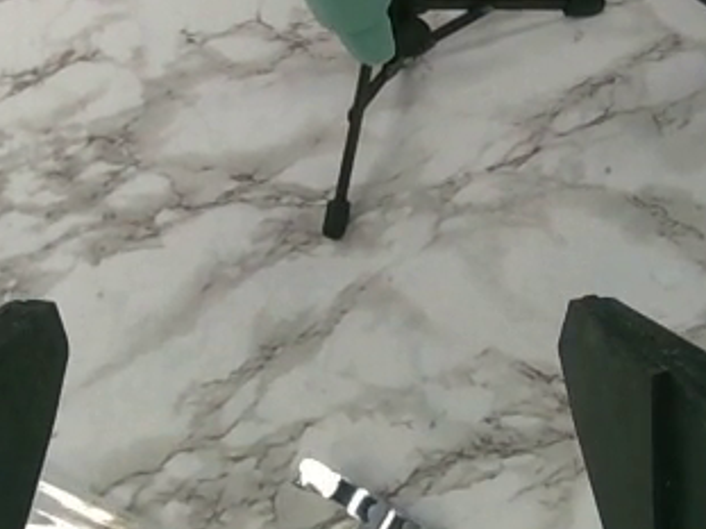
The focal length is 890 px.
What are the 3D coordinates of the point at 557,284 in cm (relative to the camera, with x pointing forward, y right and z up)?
(44.8, 10.2, -1.0)

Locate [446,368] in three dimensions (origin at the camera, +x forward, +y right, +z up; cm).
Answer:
(45.1, 4.6, -5.1)

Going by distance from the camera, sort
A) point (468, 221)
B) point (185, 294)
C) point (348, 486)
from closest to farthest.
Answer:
point (348, 486) < point (468, 221) < point (185, 294)

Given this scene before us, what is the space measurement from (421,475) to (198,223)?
0.640 ft

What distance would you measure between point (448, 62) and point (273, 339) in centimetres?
18.7

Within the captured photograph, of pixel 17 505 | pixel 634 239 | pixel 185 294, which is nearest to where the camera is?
pixel 17 505

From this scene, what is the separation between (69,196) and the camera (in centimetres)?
55.7

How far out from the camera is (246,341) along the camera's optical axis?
48.7cm

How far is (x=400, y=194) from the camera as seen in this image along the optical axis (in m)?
0.490

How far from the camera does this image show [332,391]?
0.464 m

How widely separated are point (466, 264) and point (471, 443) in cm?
9.1

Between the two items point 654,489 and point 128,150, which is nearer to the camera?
point 654,489

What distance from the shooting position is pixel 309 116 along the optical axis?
1.722ft

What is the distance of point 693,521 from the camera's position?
0.099 meters

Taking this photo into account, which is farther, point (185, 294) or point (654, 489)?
point (185, 294)

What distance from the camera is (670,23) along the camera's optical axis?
0.478 m

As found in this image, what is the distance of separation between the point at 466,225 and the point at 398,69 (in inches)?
4.17

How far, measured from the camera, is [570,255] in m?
0.451

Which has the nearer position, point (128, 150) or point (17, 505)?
point (17, 505)

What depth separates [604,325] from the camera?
0.130 meters

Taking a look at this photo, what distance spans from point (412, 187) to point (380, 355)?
0.095 m

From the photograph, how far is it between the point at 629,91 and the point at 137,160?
11.59 inches

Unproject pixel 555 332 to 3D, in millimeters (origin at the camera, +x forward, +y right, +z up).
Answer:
(441, 99, -33)
